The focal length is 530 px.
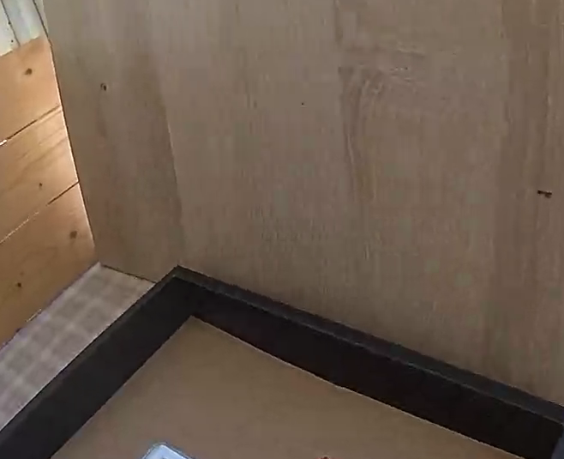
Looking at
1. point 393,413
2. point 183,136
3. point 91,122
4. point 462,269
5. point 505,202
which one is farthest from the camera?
point 91,122

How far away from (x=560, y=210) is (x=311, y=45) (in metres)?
0.178

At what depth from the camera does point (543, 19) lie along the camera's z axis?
0.751 feet

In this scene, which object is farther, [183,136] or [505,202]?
[183,136]

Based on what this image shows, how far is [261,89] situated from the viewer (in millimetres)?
358

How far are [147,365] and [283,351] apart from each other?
0.416ft

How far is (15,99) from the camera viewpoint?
0.543 m

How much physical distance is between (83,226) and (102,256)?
0.045 meters

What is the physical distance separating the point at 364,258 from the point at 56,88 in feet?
1.430

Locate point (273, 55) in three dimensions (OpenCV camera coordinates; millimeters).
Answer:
(-6, -118, 342)

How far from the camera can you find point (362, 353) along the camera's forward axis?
0.341 m

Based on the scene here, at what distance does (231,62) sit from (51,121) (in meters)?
0.312

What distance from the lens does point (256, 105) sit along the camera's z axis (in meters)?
0.366

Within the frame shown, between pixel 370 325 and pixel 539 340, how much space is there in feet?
0.410

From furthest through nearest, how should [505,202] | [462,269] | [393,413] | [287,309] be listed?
[287,309], [393,413], [462,269], [505,202]

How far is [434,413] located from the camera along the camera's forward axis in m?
0.319

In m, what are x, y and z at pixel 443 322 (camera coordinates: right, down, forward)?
(0.107, 0.059, 0.333)

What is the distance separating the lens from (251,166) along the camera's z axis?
39.2cm

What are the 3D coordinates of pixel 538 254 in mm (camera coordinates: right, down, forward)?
(145, 9, 275)

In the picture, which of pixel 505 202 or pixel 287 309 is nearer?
pixel 505 202

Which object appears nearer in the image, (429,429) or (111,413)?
(429,429)

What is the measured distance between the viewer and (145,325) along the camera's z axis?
1.447ft

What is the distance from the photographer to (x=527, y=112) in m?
0.253
